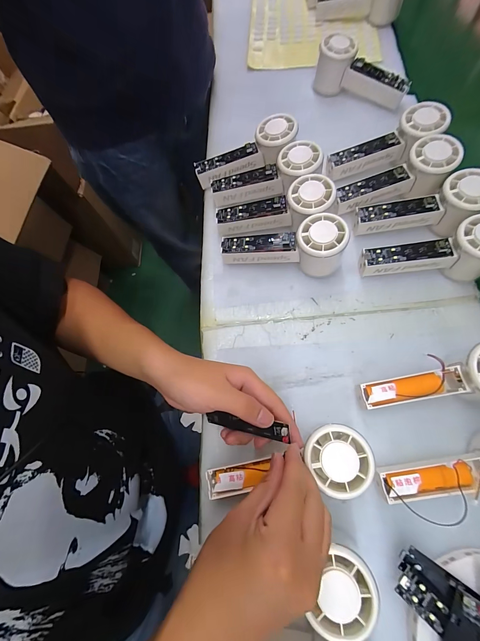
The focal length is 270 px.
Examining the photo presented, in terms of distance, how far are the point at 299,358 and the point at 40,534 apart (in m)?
0.278

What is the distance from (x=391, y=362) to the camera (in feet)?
1.027

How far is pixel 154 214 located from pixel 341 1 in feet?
1.788

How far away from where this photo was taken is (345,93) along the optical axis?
1.562ft

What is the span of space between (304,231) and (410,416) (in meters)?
0.238

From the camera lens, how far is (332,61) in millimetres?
436

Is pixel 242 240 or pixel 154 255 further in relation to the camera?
pixel 154 255

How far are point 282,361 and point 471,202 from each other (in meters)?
0.283

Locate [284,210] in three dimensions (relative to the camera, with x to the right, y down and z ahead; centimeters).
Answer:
(5.6, -13.9, 34.8)

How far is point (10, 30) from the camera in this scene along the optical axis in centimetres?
32.3

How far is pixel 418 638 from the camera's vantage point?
0.224m

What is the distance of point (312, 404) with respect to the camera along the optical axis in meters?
0.311

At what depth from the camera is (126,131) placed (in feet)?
1.419

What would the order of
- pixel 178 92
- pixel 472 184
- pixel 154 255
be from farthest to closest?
pixel 154 255
pixel 178 92
pixel 472 184

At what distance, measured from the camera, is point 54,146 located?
1.021 meters

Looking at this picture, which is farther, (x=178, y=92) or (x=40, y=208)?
(x=40, y=208)

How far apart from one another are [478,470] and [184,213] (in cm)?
61.7

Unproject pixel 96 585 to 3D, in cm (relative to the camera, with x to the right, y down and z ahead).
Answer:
(-13.5, 25.1, 25.9)

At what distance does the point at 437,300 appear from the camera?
333mm

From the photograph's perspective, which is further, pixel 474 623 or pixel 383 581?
pixel 383 581

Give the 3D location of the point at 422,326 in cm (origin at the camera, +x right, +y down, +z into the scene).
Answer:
(21.6, 0.7, 32.4)

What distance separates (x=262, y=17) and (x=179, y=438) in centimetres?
88.7

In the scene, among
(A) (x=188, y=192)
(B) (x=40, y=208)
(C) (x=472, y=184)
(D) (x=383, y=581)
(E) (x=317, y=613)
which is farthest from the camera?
(B) (x=40, y=208)
